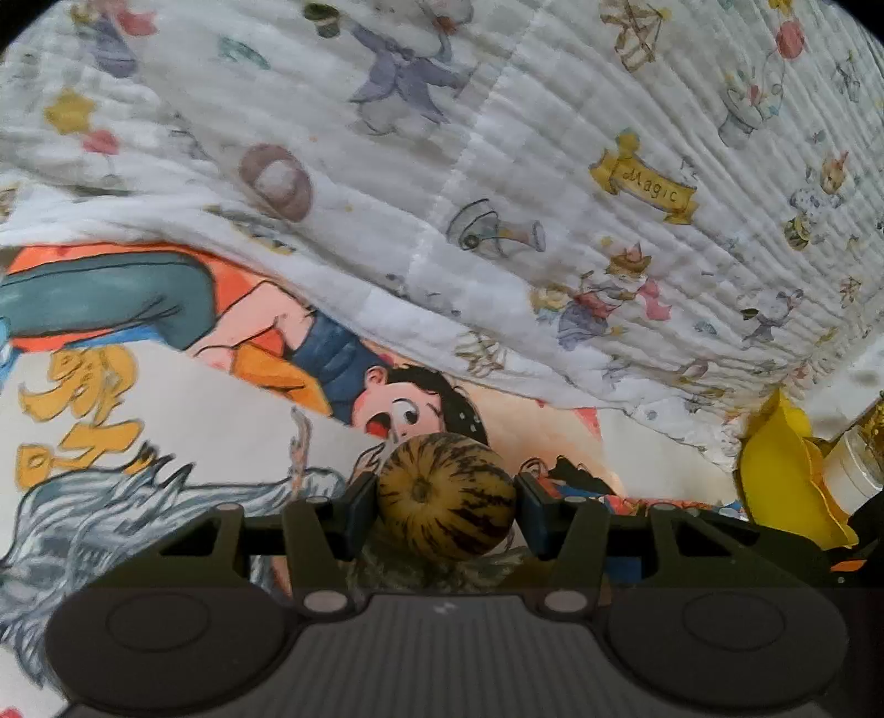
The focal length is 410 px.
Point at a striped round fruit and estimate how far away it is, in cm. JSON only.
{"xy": [446, 495], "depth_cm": 12.6}
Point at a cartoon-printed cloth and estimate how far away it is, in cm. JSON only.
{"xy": [630, 205], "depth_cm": 17.1}
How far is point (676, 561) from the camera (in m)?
0.07
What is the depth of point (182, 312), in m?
0.14
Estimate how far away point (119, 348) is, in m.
0.12
